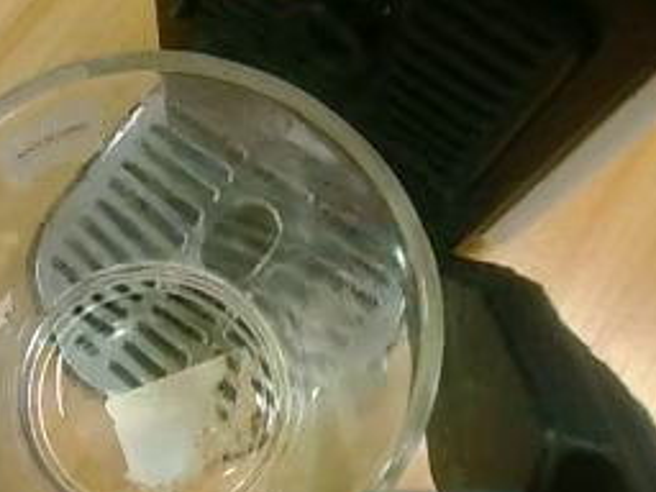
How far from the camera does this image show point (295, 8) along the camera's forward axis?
0.137 m

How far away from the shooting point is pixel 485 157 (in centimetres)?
14.6

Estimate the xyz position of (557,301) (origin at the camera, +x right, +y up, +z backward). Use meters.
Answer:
(0.060, -0.016, -0.223)

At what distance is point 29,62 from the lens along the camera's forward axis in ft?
0.723

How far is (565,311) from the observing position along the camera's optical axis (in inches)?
8.75

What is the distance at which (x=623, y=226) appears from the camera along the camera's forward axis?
23.3cm

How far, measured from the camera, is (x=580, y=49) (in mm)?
114

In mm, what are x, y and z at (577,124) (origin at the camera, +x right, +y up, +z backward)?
(36, 18, -129)

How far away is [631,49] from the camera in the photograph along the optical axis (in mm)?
112

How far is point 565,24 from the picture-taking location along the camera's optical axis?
0.369ft

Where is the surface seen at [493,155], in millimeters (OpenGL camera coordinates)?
(27, 15, -144)

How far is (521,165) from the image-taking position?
145mm
